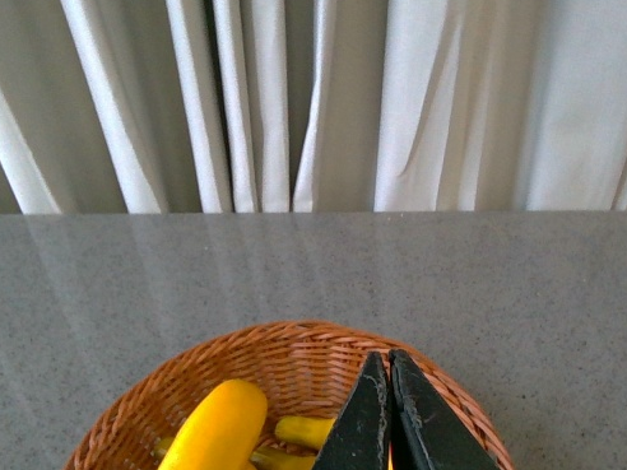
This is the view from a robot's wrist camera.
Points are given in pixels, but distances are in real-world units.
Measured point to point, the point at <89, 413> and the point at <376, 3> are 445 mm apart.
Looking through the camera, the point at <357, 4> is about 501 mm away.
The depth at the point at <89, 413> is 386 mm.
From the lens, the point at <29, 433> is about 373 mm away.
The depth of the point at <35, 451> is 360 mm.
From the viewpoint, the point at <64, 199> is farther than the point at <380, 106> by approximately 87 mm.
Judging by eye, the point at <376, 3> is 502 mm from the camera.
